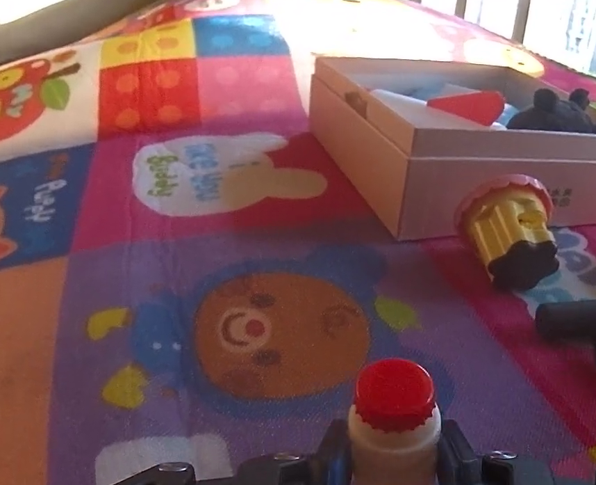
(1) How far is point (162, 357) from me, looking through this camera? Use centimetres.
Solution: about 21.1 centimetres
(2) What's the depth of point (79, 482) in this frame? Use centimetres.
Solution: about 15.6 centimetres
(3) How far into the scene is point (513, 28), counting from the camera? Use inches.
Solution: about 110.7 inches
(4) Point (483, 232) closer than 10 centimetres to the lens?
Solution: no
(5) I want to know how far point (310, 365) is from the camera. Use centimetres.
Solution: about 20.7 centimetres
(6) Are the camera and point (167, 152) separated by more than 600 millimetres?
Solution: no
